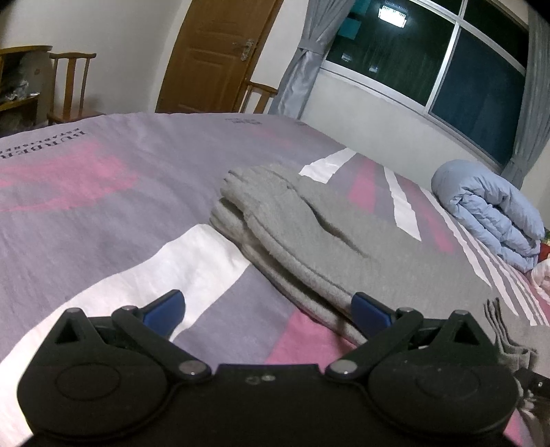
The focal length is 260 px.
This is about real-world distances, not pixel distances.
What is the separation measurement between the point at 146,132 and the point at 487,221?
3.466 ft

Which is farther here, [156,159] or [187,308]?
[156,159]

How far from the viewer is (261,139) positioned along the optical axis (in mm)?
557

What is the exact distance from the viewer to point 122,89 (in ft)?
5.086

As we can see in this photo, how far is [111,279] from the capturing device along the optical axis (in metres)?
0.126

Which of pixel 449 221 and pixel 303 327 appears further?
pixel 449 221

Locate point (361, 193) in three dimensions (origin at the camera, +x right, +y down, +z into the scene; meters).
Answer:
(0.181, -0.083, 0.484)

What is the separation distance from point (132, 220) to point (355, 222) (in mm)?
239

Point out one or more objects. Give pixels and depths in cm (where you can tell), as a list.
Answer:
- striped bedspread [103, 206]: 17.7 cm
- curtained window [430, 55]
- folded light-blue duvet [492, 213]
- brown door [213, 55]: 157.7 cm

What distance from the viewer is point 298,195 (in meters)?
0.248

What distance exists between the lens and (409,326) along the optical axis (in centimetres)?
7.8

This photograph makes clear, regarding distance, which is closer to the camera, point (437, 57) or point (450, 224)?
point (450, 224)

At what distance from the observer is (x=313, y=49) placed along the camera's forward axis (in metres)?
1.312

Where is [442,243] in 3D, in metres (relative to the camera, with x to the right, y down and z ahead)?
(0.343, 0.018, 0.426)

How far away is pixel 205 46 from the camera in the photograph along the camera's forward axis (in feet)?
5.116

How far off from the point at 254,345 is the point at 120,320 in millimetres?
78

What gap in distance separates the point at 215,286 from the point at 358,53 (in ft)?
6.147

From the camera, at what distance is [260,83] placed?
5.219ft
